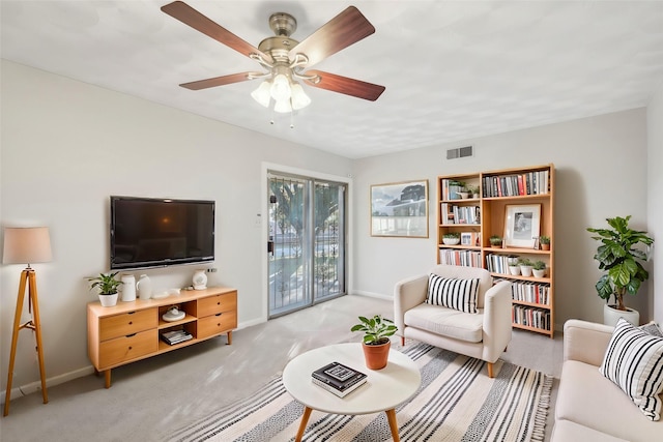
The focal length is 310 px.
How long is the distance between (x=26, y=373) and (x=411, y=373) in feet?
9.35

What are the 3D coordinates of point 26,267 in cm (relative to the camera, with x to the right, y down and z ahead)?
(-231, 35, 232)

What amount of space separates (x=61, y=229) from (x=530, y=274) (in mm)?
4640

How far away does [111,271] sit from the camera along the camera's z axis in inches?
107

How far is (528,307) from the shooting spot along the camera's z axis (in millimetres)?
3596

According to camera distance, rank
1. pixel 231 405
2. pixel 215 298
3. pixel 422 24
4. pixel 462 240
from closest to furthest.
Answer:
pixel 422 24 < pixel 231 405 < pixel 215 298 < pixel 462 240

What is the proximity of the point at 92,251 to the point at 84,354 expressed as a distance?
2.88 ft

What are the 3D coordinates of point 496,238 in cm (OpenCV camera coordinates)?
(208, 22, 386)

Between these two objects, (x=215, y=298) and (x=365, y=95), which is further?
(x=215, y=298)

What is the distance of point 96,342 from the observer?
2359 millimetres

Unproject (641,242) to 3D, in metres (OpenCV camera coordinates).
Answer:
(3.03, 0.21, 2.99)

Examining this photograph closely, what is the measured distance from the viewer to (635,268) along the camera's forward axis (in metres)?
2.77

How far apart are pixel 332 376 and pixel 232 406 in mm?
911

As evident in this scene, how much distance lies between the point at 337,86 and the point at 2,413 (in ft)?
10.3

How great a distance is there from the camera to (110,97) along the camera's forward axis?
271 centimetres

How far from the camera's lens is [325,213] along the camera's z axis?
505 cm

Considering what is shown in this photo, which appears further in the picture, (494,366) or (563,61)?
(494,366)

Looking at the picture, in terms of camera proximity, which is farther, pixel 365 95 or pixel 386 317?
pixel 386 317

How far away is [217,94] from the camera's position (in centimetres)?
279

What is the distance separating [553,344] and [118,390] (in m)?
4.06

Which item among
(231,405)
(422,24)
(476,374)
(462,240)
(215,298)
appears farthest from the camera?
(462,240)

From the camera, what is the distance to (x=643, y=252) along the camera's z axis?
10.1ft

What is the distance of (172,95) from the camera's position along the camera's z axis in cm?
283
